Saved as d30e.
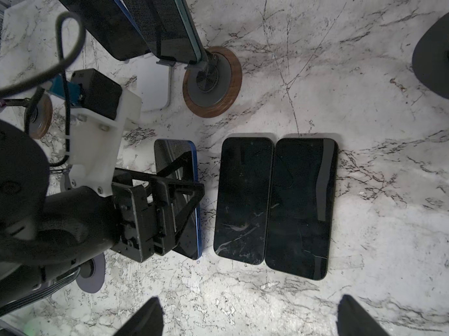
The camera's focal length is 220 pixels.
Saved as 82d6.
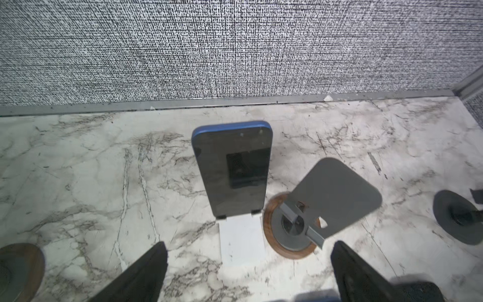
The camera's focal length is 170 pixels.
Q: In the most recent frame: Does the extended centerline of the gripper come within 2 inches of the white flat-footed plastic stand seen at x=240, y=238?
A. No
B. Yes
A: A.
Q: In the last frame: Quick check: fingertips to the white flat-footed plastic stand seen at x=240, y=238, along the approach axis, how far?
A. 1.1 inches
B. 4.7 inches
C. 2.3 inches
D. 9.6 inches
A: B.
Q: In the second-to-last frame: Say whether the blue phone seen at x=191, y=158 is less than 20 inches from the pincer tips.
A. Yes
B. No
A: A.
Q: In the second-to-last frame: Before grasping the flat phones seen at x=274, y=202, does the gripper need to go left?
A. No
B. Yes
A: A.
